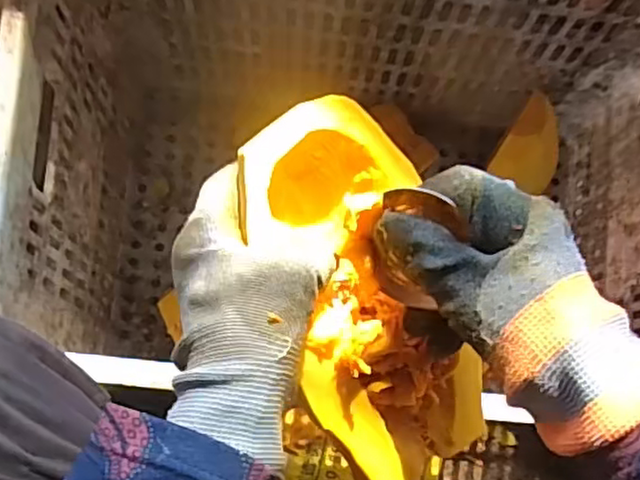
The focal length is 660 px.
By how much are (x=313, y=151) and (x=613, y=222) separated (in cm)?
42.0

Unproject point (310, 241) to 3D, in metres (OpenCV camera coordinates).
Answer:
(-0.005, 0.003, 0.352)

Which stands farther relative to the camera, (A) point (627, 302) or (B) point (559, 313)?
(A) point (627, 302)

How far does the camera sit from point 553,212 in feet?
0.924

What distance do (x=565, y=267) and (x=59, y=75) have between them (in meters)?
0.406

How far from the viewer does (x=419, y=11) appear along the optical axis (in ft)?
1.927

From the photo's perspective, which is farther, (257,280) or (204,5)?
(204,5)

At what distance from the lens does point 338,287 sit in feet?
1.181

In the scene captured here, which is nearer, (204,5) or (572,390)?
(572,390)

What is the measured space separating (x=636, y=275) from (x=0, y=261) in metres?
0.513

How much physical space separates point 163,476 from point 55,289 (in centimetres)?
31.2

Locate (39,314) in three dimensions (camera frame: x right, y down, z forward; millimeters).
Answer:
(-206, 58, 488)

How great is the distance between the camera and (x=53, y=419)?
29.0cm

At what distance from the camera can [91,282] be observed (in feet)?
1.996

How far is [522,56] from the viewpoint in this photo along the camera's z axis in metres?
0.634

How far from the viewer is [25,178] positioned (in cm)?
46.0

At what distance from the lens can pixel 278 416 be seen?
27.9cm

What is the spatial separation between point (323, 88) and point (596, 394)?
0.514m

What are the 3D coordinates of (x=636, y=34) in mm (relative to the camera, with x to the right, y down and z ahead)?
(272, -170, 595)

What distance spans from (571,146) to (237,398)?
608 millimetres

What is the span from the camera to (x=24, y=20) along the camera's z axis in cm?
46.2
